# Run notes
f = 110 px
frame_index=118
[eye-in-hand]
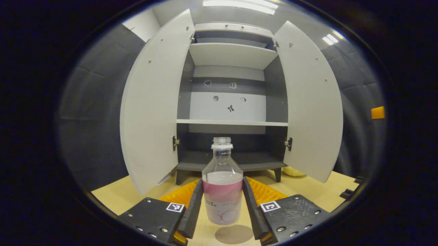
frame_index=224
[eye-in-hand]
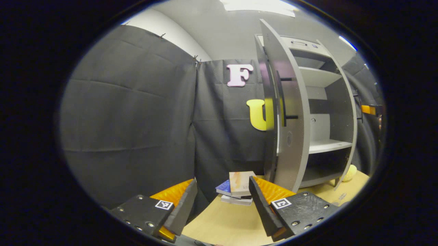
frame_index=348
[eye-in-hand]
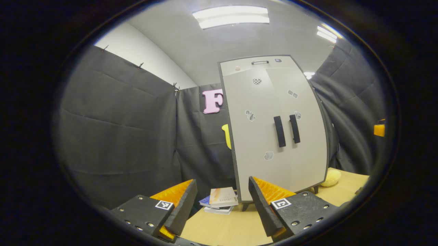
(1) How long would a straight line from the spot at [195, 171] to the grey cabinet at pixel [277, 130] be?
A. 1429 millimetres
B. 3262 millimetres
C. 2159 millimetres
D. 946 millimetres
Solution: D. 946 millimetres
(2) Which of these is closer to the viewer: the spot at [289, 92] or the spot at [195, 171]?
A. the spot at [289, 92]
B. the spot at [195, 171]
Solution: A. the spot at [289, 92]
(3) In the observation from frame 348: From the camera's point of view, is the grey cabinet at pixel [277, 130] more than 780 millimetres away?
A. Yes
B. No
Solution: B. No
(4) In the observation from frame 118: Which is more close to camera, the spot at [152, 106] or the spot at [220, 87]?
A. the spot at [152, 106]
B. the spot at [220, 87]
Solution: A. the spot at [152, 106]
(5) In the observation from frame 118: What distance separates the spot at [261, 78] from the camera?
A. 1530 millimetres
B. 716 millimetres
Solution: B. 716 millimetres
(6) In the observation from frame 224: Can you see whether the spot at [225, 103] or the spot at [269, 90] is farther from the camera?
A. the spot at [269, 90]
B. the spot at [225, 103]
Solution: B. the spot at [225, 103]
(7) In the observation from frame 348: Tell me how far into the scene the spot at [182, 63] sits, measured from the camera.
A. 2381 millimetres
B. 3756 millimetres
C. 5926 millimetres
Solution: A. 2381 millimetres
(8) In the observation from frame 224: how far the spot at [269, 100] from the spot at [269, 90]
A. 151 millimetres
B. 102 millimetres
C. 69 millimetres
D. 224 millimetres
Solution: C. 69 millimetres
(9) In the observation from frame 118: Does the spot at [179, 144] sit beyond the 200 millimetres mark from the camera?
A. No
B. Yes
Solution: B. Yes
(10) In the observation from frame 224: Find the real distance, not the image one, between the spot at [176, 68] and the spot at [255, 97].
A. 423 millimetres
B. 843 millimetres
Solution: B. 843 millimetres
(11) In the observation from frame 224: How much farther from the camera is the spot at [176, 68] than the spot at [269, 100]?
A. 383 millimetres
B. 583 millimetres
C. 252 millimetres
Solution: A. 383 millimetres
